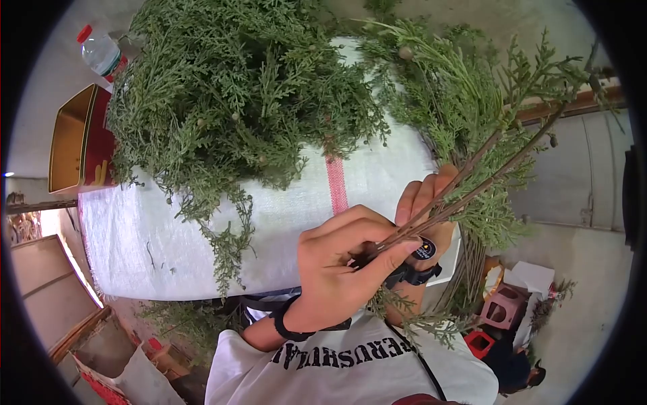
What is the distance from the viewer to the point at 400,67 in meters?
0.349

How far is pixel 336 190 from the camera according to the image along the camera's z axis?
0.354 meters

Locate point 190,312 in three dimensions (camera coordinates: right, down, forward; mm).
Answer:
(-466, 401, 538)

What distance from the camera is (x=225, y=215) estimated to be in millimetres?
314

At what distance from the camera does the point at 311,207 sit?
34.6 cm

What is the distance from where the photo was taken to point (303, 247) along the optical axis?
0.156m

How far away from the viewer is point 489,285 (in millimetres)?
1304

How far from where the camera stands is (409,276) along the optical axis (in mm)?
278

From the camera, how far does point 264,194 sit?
1.081 ft

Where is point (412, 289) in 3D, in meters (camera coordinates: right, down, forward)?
(0.144, 0.147, 0.289)

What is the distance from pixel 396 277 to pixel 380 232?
0.505 ft

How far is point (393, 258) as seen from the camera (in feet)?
0.504

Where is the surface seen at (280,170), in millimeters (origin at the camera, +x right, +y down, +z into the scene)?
(-64, -42, 309)

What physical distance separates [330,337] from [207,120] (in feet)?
1.184

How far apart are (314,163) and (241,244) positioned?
0.176 m
